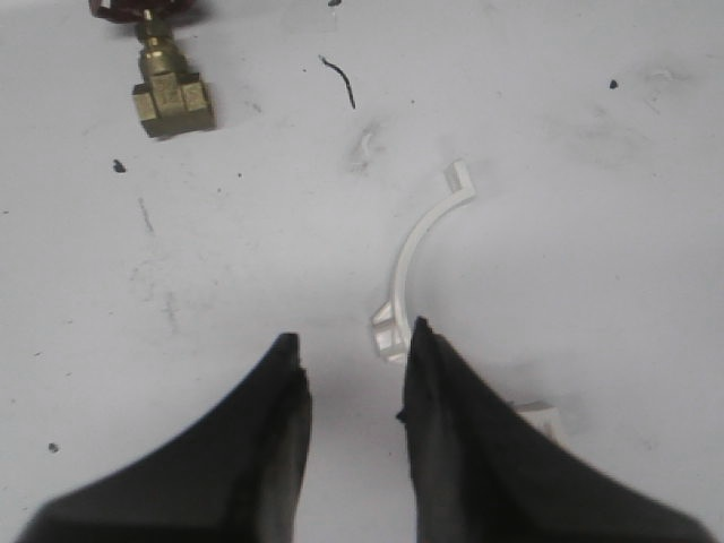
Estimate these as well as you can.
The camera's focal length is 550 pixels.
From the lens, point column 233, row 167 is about 0.291 metres away.
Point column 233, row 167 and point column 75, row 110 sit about 0.087 metres from each other.
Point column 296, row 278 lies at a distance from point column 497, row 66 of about 0.158 metres.
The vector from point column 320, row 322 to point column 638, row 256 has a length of 0.169 metres.
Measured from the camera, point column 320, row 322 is 0.281 metres away.
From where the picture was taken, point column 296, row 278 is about 0.284 metres away.
